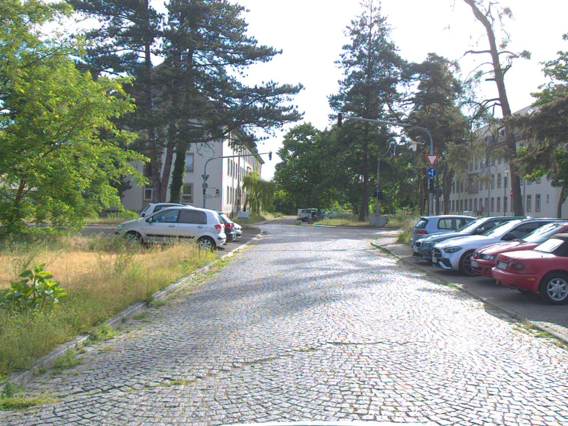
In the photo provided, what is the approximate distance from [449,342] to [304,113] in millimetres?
32943

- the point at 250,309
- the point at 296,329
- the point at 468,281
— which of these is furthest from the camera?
the point at 468,281

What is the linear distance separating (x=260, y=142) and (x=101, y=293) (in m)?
28.4

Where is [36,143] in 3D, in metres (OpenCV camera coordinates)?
(-7.51, -2.00, 17.74)

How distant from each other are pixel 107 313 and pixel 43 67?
1282 centimetres

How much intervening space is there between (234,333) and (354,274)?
23.9 feet

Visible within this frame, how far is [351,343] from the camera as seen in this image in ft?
22.1

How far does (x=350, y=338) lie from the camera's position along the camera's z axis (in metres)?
6.88

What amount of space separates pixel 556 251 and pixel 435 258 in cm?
528

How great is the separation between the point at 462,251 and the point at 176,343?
9.95m

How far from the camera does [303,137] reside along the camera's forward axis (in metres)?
77.1

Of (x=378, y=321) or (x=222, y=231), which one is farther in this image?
(x=222, y=231)

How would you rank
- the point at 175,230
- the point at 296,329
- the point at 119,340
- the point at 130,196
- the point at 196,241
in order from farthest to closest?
the point at 130,196
the point at 175,230
the point at 196,241
the point at 296,329
the point at 119,340

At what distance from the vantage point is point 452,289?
41.6 feet

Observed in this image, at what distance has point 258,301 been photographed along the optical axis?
32.7ft

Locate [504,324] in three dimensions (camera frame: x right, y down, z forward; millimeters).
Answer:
(3333, 1608, 8551)

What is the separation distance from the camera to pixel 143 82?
117ft

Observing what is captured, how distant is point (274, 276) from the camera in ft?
44.5

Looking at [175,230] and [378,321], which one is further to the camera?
[175,230]

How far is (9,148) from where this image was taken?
17584 mm

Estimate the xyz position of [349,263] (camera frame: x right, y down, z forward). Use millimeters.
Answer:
(2014, 1474, 17512)

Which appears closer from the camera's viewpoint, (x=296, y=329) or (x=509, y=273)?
(x=296, y=329)

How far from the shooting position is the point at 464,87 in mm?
36398
